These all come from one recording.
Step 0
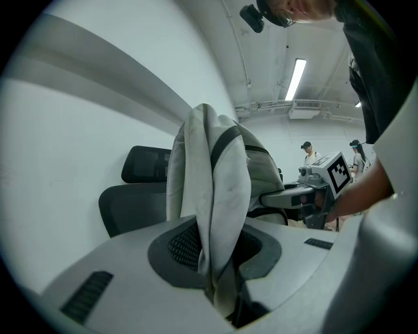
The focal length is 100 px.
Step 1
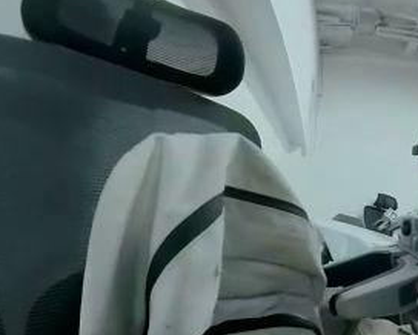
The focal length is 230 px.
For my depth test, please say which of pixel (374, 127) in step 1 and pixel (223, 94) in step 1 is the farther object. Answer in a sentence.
That's pixel (374, 127) in step 1.
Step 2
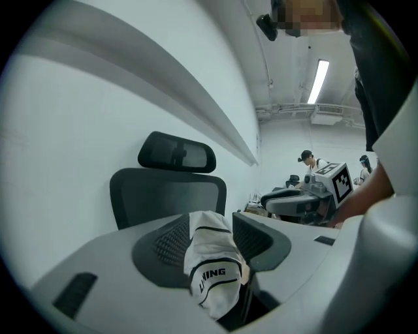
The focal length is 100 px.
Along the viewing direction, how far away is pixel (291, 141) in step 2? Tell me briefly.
2.597 metres, roughly.
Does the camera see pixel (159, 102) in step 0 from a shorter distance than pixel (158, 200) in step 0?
no
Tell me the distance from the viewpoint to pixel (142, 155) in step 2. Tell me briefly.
Estimated at 0.324 metres.
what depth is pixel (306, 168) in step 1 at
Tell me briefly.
Roughly 3.306 metres from the viewpoint.
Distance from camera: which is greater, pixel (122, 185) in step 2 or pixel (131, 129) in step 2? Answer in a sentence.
It's pixel (131, 129) in step 2.
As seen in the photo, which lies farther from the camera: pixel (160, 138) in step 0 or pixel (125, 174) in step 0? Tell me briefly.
Pixel (160, 138) in step 0, I'd say.
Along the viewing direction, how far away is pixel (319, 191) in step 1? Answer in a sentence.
The depth is 3.177 metres.
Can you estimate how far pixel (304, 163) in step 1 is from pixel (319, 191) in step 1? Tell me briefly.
Roughly 0.430 metres in a straight line.
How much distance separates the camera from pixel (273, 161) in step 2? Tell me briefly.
About 2.921 metres.
